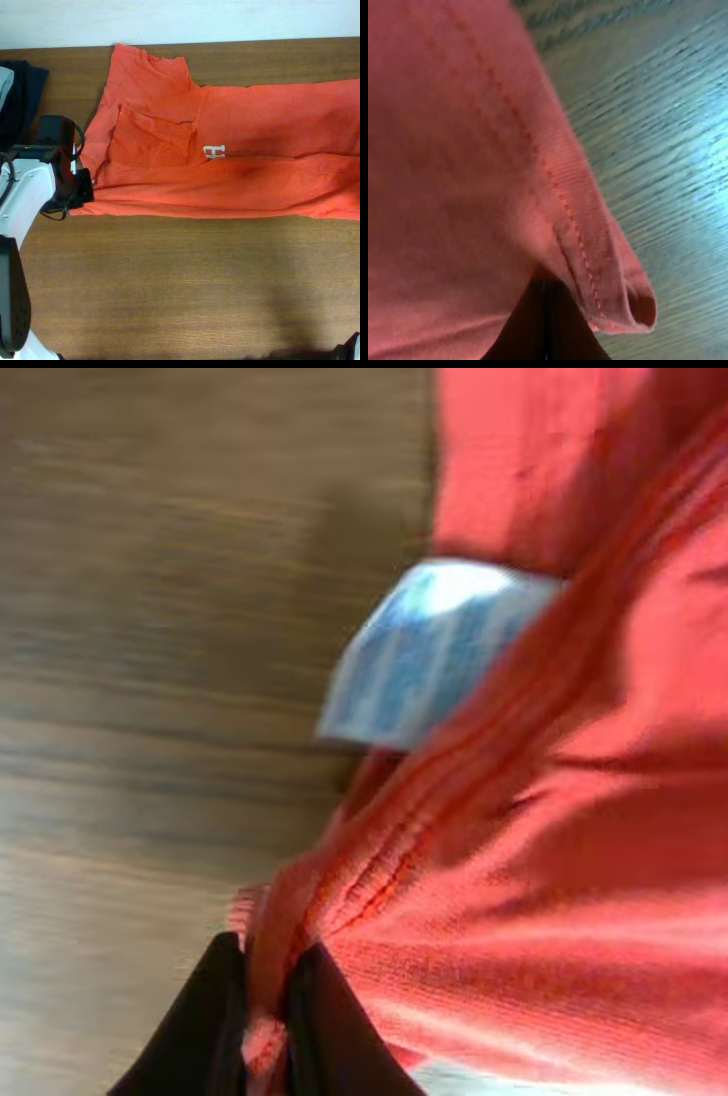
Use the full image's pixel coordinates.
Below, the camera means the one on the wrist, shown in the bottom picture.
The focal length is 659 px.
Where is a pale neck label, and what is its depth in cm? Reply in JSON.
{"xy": [435, 651], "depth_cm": 11.7}
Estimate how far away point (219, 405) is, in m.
0.108
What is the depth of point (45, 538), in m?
0.114
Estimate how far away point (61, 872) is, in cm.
13.3
